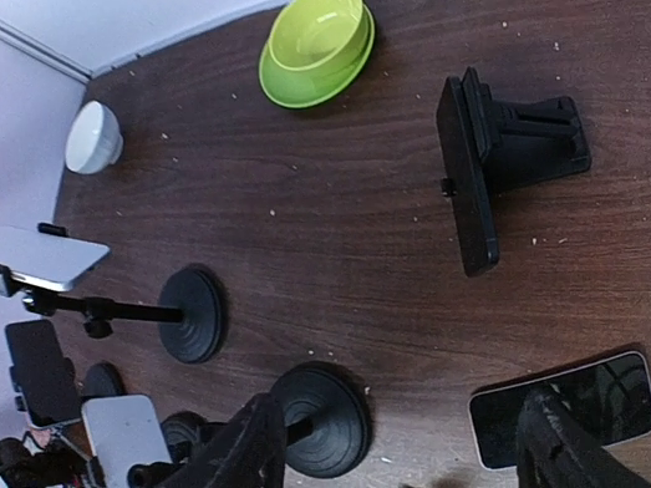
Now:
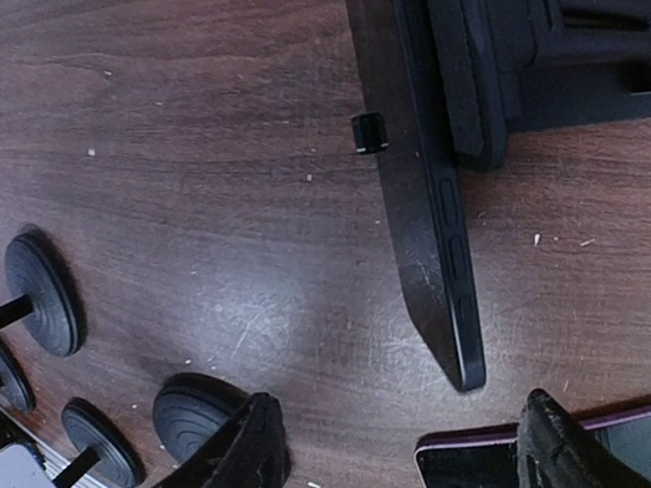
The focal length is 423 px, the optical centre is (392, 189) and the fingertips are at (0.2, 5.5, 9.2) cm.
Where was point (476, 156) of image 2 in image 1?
[484, 154]
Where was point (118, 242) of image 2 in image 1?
[279, 268]
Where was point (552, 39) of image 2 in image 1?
[512, 122]
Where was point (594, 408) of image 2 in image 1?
[589, 357]
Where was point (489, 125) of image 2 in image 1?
[486, 140]
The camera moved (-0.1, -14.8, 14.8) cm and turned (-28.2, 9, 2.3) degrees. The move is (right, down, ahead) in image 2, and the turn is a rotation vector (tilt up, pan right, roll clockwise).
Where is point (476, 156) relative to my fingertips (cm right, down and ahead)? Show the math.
Match in image 1: (484, 154)
Lens distortion: small
Corrected for the turn = (484, 154) rotated by (28.2, -9, -2.3) degrees = (419, -85)
Disparity in y = -85 - 156 = -241 px
Pixels from centre = -85 - 189 = -274 px
Depth = (focal length * move down - pixels from centre * move ahead) / disparity = (423 * (-14.8) - (-274) * 14.8) / (-241) = (-6260.4 - (-4055.2)) / (-241) = -2205.2 / (-241) = 9.2 cm
Right of the camera = (x - centre x) * depth / focal length = (476 - 392) * 9.2 / 423 = 1.8 cm
Down from the camera = (y - centre y) * depth / focal length = (156 - 189) * 9.2 / 423 = -0.7 cm
From the fingertips = (right, down, depth) - fingertips = (1.8, -0.7, 9.2) - (0.2, 5.5, 9.2) = (1.6, -6.2, 0.0) cm
Between the fingers? no
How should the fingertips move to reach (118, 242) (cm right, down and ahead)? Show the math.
Match in image 1: (279, 268)
Lens distortion: large, but it has little effect on this depth
Corrected for the turn = (279, 268) rotated by (28.2, -9, -2.3) degrees = (197, 59)
Disparity in y = 59 - 242 = -183 px
Pixels from centre = 59 - 189 = -130 px
Depth = (focal length * move down - pixels from centre * move ahead) / disparity = (423 * (-14.8) - (-130) * 14.8) / (-183) = (-6260.4 - (-1924)) / (-183) = -4336.4 / (-183) = 23.7 cm
Right of the camera ~ -18.0 cm
Down from the camera ~ 3.5 cm
From the fingertips = (right, down, depth) - fingertips = (-18.0, 3.5, 23.7) - (0.2, 5.5, 9.2) = (-18.2, -2.0, 14.5) cm
Between the fingers? no
